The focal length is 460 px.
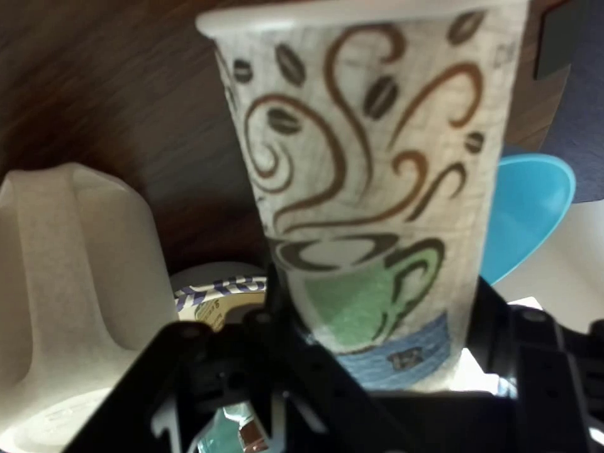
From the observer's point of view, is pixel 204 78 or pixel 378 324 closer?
pixel 378 324

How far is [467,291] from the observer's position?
128mm

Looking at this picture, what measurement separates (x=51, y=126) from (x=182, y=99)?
57 millimetres

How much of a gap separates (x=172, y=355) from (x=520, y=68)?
26.1 cm

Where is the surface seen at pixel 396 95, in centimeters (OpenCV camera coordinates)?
(1.7, -2.3, 8.3)

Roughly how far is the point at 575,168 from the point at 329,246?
4.418ft

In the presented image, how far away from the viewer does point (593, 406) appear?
119 millimetres

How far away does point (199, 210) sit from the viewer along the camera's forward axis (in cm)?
27.1

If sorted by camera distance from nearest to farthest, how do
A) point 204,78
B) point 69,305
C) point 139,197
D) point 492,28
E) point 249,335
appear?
point 492,28, point 249,335, point 69,305, point 204,78, point 139,197

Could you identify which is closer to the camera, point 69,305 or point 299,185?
point 299,185

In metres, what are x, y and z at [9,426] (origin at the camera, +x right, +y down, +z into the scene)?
(-0.104, 0.071, 0.161)

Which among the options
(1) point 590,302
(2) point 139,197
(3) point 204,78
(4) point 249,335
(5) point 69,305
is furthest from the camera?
(1) point 590,302

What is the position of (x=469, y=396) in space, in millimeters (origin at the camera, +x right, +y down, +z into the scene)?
(35, 35, 96)

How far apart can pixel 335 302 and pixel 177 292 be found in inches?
6.45

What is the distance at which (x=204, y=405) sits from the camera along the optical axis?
114mm

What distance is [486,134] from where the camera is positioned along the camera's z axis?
0.311ft

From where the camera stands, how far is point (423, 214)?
0.102m

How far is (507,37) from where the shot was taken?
8.3 centimetres

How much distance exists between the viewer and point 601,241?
1.413m

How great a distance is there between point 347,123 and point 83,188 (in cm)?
14.1

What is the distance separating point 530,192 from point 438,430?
23.5 centimetres

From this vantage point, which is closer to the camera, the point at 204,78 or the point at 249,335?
the point at 249,335

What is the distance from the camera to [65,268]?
16.2 cm
